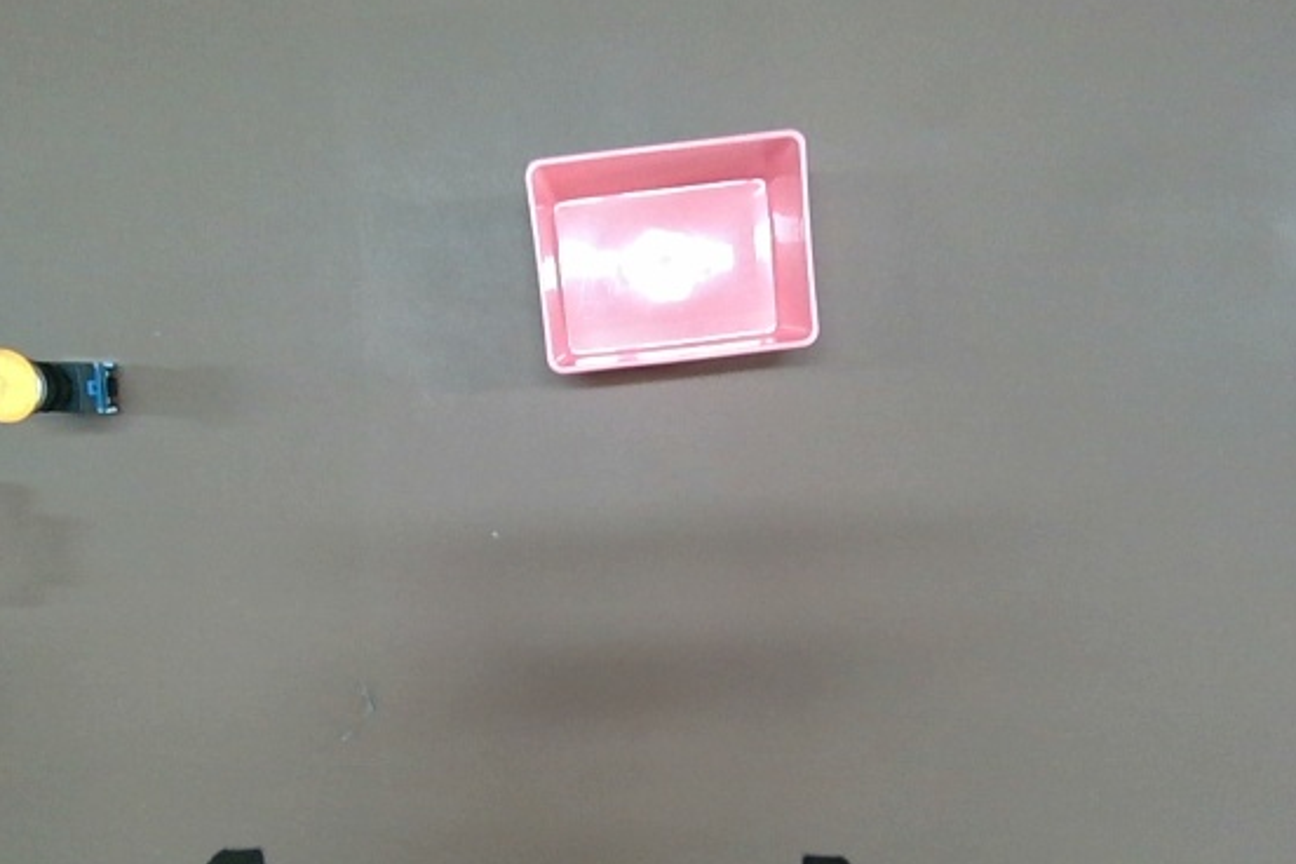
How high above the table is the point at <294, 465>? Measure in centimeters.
Its height is 0.0 cm.
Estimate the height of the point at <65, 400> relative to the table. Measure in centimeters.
Its height is 4.0 cm.
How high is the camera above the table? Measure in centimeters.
The camera is at 56.2 cm.
